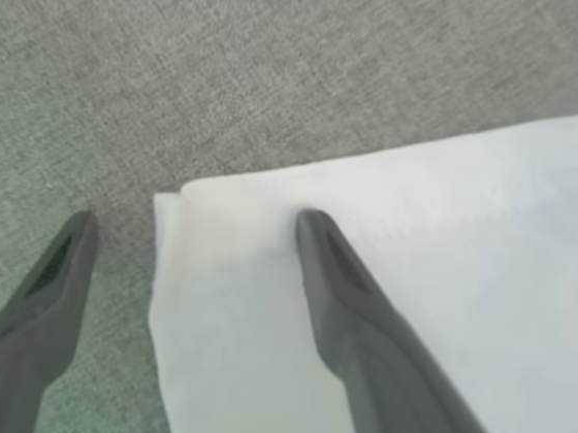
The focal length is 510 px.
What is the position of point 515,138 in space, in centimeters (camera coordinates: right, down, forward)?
(4.5, -1.6, 11.2)

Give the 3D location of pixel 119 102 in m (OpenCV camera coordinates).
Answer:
(-0.034, -0.023, 0.095)

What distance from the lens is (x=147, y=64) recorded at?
0.316 feet

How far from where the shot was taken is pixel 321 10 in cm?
10.3

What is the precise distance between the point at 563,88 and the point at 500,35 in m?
0.017

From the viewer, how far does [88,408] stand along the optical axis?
0.092 metres

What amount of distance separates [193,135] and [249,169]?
13 mm

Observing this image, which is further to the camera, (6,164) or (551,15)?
(551,15)

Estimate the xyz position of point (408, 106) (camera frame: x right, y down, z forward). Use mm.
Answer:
(23, -22, 107)

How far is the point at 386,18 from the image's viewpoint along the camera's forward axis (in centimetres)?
10.6

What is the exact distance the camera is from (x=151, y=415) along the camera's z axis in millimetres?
94

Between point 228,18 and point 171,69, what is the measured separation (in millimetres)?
15

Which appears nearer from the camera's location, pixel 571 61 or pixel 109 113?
pixel 109 113

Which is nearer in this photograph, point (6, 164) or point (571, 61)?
point (6, 164)

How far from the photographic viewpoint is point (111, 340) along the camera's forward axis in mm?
93

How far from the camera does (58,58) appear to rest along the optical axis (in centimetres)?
9.3

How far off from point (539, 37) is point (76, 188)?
100 mm

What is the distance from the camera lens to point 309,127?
0.337 feet

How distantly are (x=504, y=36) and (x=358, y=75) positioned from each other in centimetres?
3.2

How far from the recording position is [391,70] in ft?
0.348

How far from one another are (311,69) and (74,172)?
5.2cm
